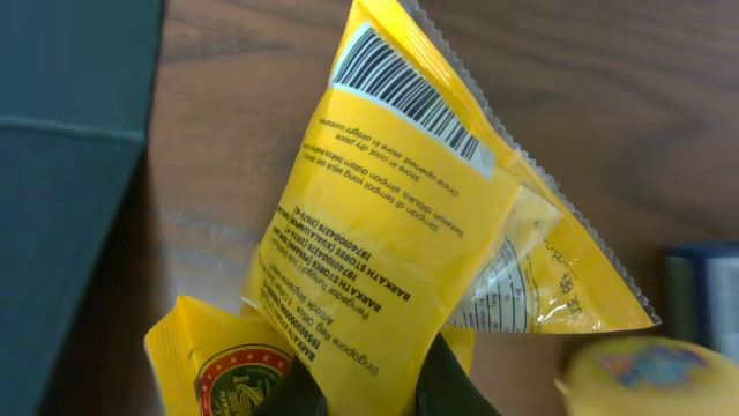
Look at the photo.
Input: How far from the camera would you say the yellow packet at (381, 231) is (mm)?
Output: approx. 73 mm
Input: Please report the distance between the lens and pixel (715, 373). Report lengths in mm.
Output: approx. 111 mm
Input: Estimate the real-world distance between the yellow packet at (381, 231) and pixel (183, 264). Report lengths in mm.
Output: approx. 100 mm
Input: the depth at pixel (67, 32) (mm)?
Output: approx. 136 mm
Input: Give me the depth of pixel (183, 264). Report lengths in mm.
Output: approx. 140 mm
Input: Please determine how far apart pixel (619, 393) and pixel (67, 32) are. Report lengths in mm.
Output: approx. 226 mm
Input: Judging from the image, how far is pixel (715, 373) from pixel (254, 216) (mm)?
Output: approx. 158 mm
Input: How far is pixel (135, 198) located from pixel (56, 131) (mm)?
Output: approx. 35 mm
